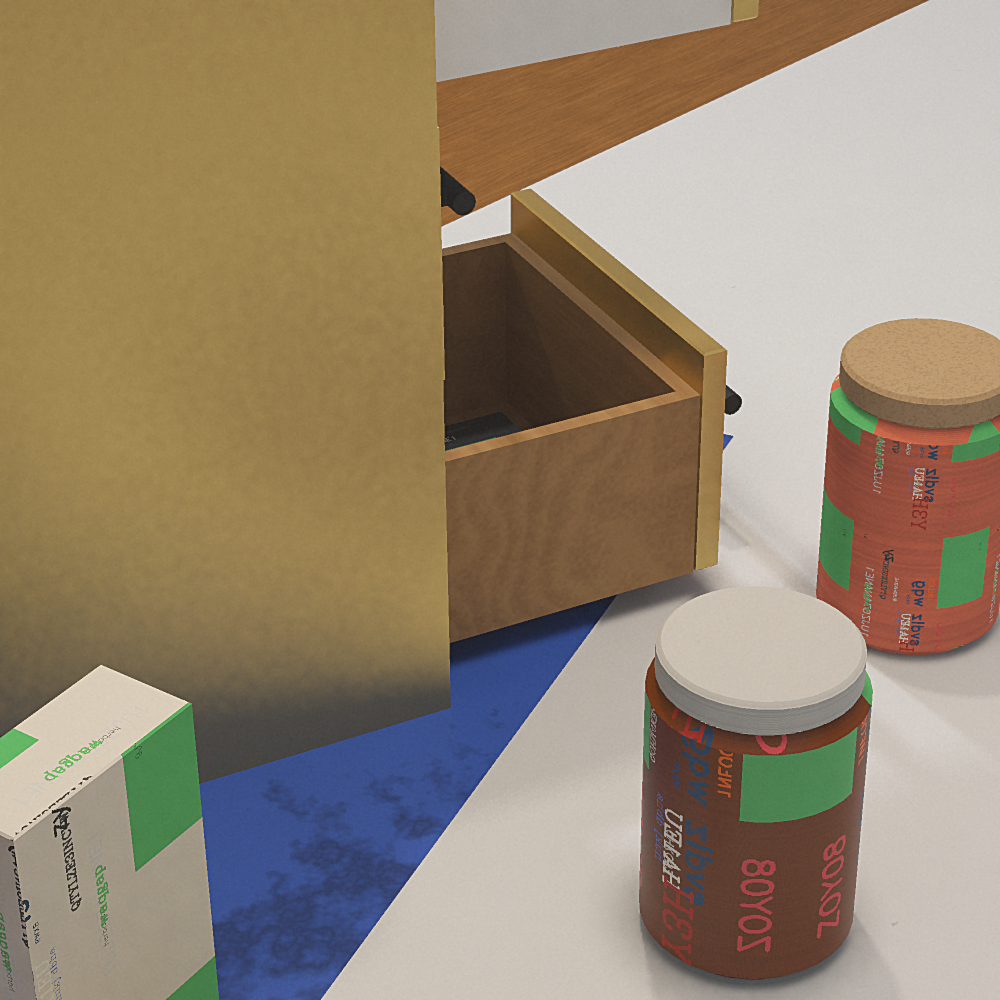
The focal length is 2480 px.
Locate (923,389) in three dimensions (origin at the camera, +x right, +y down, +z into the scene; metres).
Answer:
(0.183, -0.048, 1.071)

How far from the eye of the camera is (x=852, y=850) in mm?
941

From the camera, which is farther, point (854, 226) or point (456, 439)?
point (854, 226)

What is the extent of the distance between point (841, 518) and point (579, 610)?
13.5cm

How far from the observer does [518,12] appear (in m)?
0.98

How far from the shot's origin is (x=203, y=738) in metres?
1.05

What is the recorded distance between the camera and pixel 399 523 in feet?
3.42

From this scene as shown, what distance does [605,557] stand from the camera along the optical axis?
1137 mm

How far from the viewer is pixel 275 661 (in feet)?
3.43

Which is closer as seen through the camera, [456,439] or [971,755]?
[971,755]

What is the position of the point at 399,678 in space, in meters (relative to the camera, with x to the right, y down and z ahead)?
(-0.044, 0.078, 1.082)

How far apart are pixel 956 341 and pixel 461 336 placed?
27.4 centimetres

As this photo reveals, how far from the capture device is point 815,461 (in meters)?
1.28

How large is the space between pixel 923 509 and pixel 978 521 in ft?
0.09

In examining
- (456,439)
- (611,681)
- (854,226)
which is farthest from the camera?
(854,226)

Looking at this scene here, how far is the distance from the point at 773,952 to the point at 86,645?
0.979ft

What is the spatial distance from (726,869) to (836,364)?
0.51 meters

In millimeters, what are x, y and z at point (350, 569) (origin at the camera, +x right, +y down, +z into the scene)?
(-63, 29, 1041)

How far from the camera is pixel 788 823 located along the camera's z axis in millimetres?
908

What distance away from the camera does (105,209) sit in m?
0.91

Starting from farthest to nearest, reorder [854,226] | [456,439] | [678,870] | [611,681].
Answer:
[854,226] → [456,439] → [611,681] → [678,870]

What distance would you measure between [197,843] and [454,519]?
275mm
